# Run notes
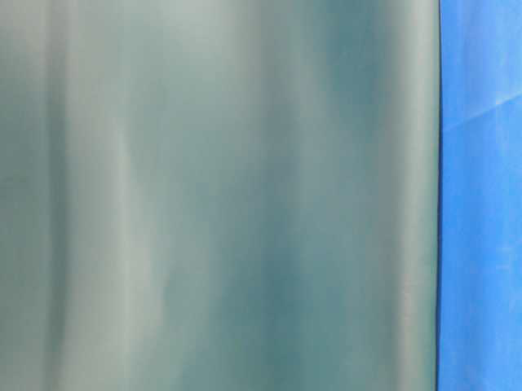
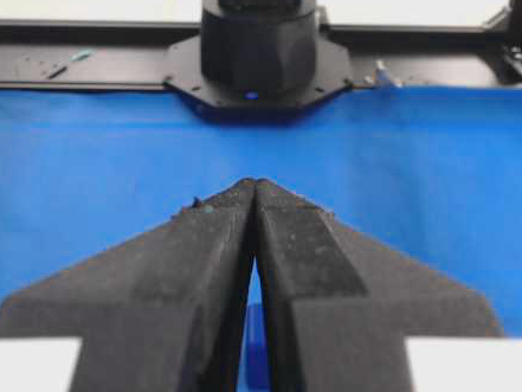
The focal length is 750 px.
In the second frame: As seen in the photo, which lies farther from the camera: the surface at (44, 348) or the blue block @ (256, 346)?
the blue block @ (256, 346)
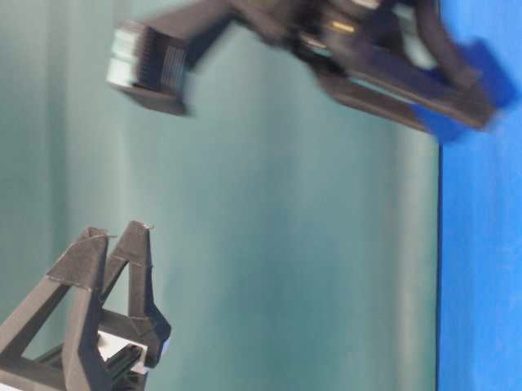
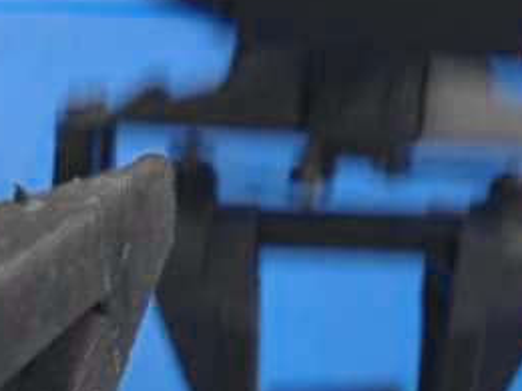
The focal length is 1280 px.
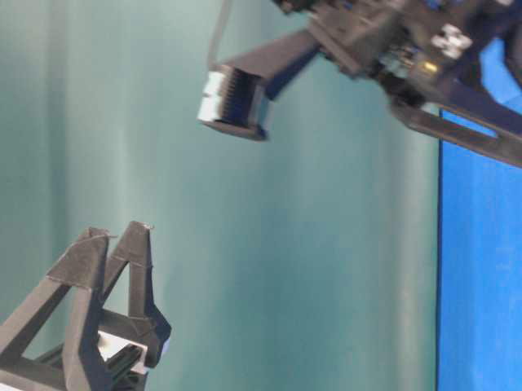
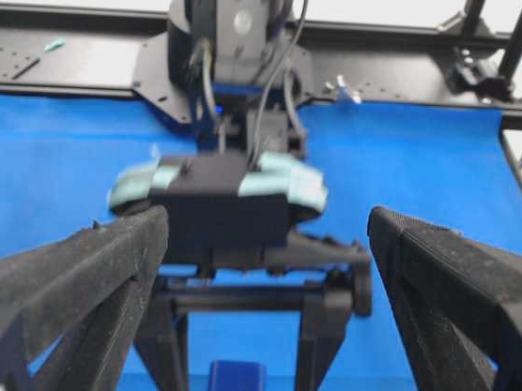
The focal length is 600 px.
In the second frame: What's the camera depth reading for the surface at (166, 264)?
106 millimeters
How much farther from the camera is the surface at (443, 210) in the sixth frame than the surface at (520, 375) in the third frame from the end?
82 millimeters
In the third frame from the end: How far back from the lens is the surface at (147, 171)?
156 millimeters
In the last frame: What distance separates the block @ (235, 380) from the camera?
406 millimeters
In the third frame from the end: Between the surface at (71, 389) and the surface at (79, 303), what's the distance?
11 millimeters
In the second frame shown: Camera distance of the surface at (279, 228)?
124 millimeters
